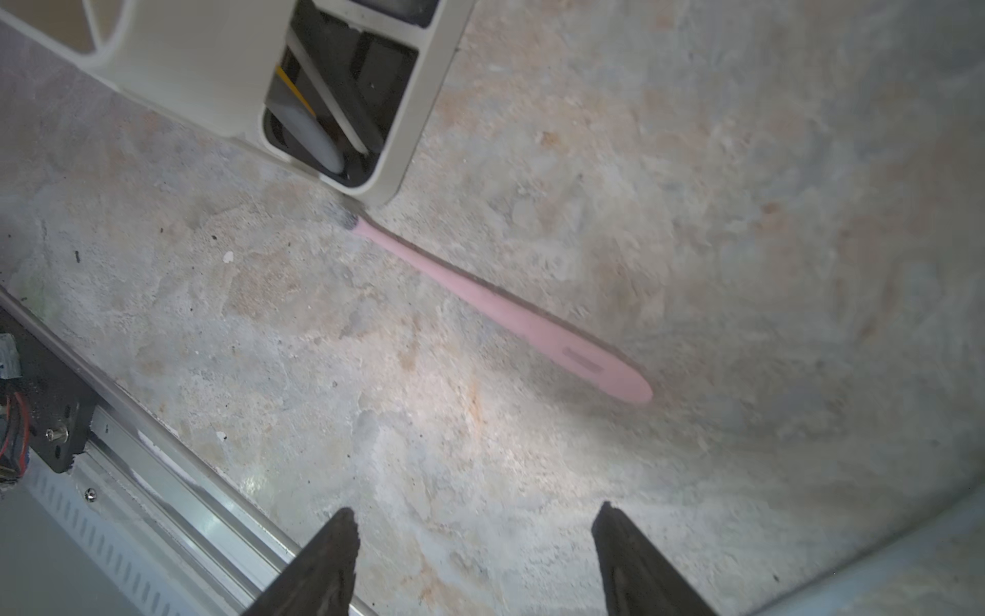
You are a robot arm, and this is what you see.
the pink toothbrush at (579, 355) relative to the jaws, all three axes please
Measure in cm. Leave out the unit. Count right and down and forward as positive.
[4.7, -0.3, 7.8]
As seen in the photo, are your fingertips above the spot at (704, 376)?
no
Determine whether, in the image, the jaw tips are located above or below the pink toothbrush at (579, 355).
below
